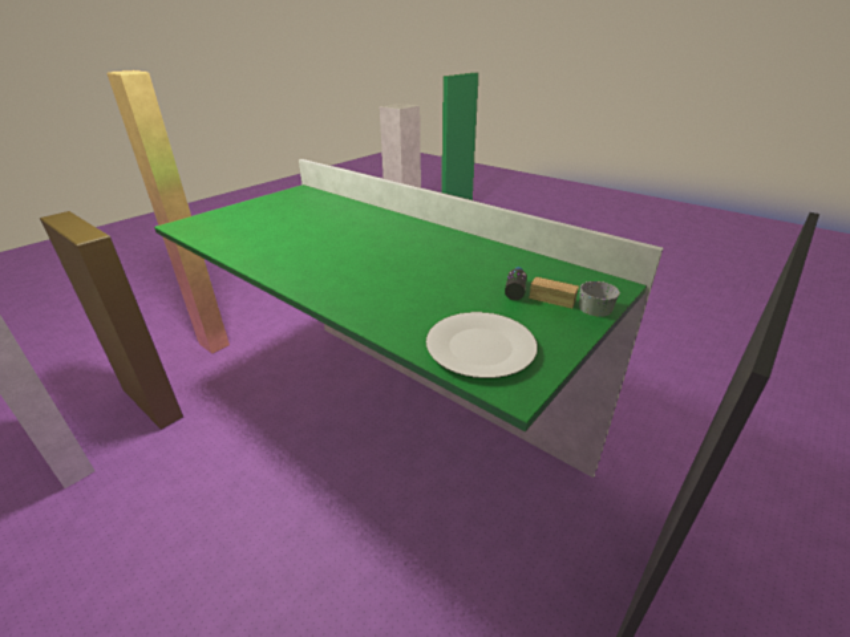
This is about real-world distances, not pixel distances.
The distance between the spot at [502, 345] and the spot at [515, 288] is 23.7 centimetres.
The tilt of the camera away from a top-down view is 57°.
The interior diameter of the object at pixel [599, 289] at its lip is 9.8 centimetres.
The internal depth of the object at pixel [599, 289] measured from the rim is 5.0 centimetres.
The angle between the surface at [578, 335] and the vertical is 90°.
